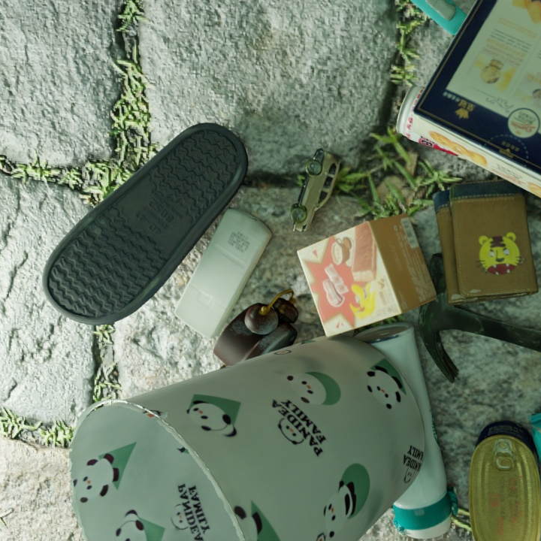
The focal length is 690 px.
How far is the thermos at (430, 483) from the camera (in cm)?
72.7
